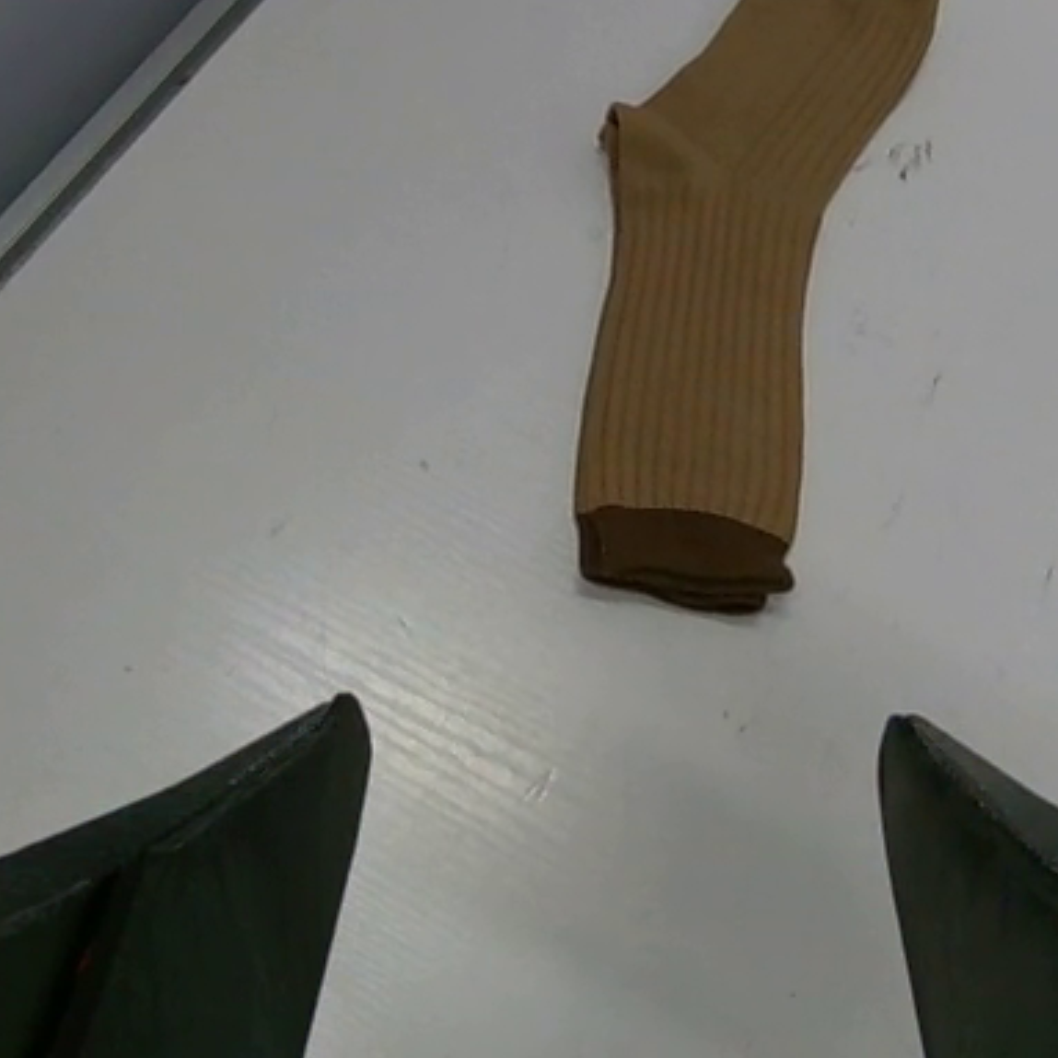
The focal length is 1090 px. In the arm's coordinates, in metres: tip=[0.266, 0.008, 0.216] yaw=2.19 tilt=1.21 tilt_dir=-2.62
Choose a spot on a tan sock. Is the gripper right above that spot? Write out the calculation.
Tan sock: at (727, 169)
Spot straight below the gripper: (496, 861)
Error right in the image ~ 0.073 m
Error up in the image ~ 0.264 m
Image right, in the arm's axes = (cos(yaw), sin(yaw)) = (cos(2.19), sin(2.19)) = (-0.580, 0.814)
Image up, in the arm's axes = (-sin(yaw), cos(yaw)) = (-0.814, -0.580)
Move = error right * image right + error up * image up = 0.073 * (-0.580, 0.814) + 0.264 * (-0.814, -0.580) = (-0.257, -0.094) m
Target = tip + move = (0.266, 0.008) + (-0.257, -0.094) = (0.009, -0.086) m
Distance to move = sqrt((-0.257)**2 + (-0.094)**2) = 0.274 m
Lined up (within 0.02 m)? 0.274 >= 0.02, so no
